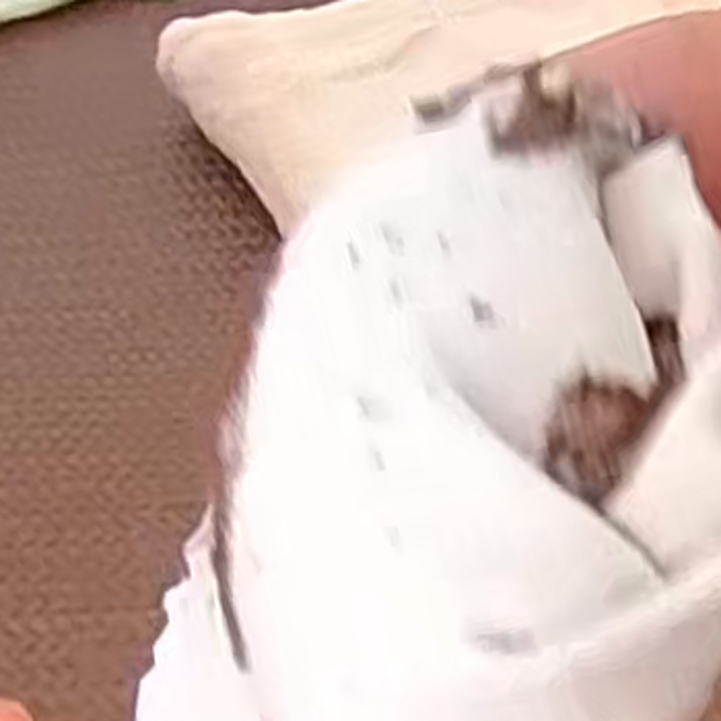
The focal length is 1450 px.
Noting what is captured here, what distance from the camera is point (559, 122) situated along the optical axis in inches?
6.64

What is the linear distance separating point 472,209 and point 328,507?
0.039 m

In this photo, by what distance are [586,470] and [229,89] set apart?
355 millimetres

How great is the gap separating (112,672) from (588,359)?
0.714 feet

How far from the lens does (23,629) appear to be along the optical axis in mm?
354

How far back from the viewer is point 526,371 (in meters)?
0.149

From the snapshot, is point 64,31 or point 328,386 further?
point 64,31

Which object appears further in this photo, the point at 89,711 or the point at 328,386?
the point at 89,711

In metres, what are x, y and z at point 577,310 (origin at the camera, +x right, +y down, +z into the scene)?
(0.023, -0.005, 0.154)

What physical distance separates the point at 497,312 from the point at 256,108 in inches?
12.72

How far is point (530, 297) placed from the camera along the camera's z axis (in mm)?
154

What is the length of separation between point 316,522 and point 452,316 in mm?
26

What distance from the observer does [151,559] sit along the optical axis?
368 millimetres

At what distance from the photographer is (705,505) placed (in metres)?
0.138

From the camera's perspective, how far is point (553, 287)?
0.507ft

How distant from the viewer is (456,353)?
5.84 inches

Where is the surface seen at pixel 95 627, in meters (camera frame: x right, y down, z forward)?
(-0.064, 0.064, 0.351)

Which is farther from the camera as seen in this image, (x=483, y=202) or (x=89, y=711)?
(x=89, y=711)

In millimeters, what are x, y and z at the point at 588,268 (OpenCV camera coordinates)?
(25, -10, 157)

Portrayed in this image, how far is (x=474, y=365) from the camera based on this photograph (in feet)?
0.486

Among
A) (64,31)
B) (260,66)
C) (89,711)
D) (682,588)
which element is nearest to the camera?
(682,588)

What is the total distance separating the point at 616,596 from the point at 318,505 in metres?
0.030

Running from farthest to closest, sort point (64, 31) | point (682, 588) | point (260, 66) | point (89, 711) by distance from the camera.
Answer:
point (64, 31)
point (260, 66)
point (89, 711)
point (682, 588)
